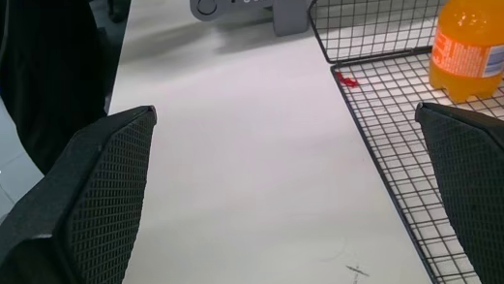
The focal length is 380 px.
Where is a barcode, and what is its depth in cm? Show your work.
Location: (498, 56)
Edge pixels: (491, 76), (502, 45)
Size in the image = √((502 - 491)² + (76 - 45)²) = 33 px
Real size ≈ 2.9 cm
Depth = focal length · real size / size in the image = 380 · 2.9 / 33 = 33.4 cm
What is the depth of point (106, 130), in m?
0.08
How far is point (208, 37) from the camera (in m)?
0.52
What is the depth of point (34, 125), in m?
0.85
